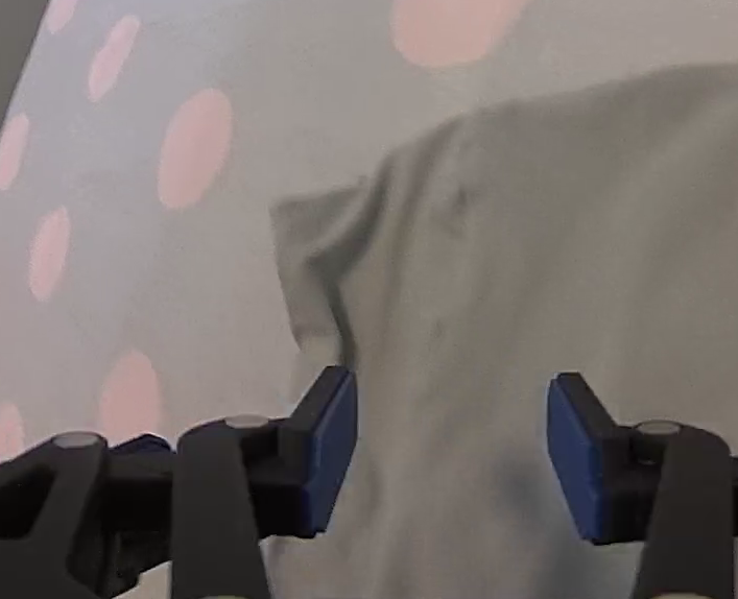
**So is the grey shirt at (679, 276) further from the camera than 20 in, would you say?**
no

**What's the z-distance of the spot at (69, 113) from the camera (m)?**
approx. 0.586 m

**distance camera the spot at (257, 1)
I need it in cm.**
approx. 42.9 cm

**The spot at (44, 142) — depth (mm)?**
approx. 610 mm

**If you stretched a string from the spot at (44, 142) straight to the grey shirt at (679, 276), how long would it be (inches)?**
approx. 21.4 in

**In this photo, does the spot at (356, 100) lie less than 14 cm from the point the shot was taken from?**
no

